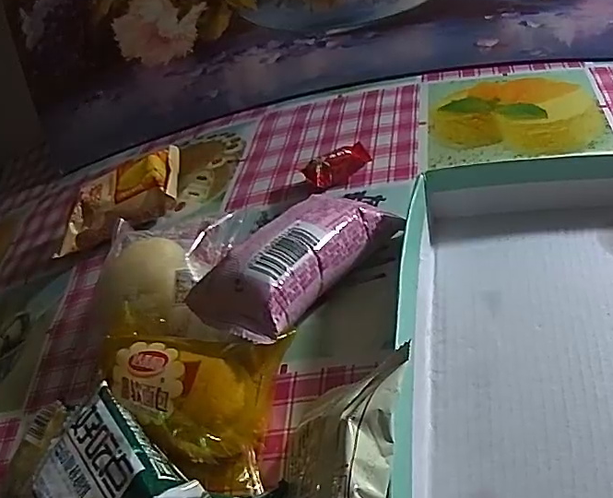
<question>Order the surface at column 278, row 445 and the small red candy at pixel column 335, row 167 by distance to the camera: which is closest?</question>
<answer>the surface at column 278, row 445</answer>
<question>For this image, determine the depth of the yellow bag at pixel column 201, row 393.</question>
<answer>8.5 in</answer>
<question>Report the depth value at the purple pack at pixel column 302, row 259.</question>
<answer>9.9 in</answer>
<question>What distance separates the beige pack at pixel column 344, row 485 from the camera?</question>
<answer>6.3 in</answer>
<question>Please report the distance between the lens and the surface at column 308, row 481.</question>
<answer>7.1 in</answer>
